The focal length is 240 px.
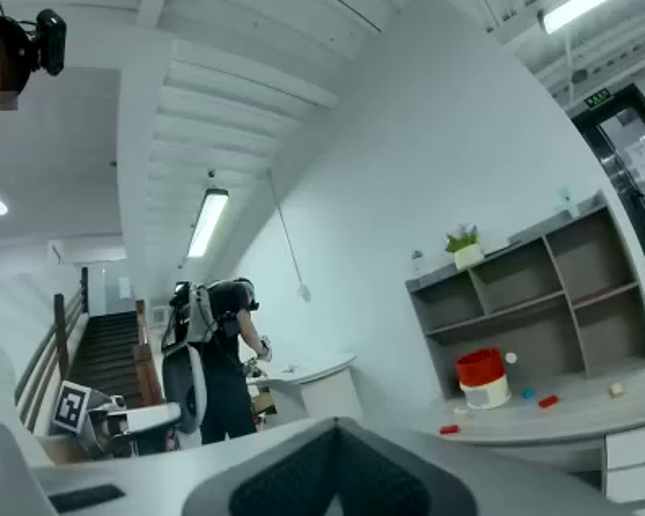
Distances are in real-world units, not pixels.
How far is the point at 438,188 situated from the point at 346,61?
1.210 metres

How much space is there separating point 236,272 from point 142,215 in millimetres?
1310

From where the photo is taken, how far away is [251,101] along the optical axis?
169.2cm

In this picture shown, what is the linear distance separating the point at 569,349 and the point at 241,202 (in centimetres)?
292.9

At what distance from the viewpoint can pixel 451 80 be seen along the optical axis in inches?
39.89

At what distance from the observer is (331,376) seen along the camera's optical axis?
43.98 inches

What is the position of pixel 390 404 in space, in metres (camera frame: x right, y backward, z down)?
(0.411, -1.318, 0.904)

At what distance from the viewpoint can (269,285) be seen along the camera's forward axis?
2.393 metres

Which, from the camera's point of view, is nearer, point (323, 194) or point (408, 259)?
point (408, 259)

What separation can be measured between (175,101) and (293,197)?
114.3 cm

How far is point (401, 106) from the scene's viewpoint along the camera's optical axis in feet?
4.111

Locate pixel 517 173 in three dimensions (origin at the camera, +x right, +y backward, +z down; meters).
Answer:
(0.797, -0.833, -0.376)

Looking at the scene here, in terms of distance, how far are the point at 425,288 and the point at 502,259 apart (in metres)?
0.398

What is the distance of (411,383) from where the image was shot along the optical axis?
1.218m

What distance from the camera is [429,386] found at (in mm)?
1131

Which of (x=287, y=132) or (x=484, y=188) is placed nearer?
(x=484, y=188)

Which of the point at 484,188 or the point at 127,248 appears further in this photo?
the point at 127,248

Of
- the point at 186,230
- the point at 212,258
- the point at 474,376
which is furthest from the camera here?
the point at 212,258

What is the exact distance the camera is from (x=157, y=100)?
47.10 inches

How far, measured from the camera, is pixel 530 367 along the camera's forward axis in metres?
0.763

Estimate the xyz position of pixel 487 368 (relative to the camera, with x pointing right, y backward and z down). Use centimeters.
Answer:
(60.2, -72.4, 39.6)

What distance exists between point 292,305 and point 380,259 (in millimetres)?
1003

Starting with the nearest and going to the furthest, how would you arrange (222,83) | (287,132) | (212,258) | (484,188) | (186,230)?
1. (484,188)
2. (222,83)
3. (287,132)
4. (186,230)
5. (212,258)
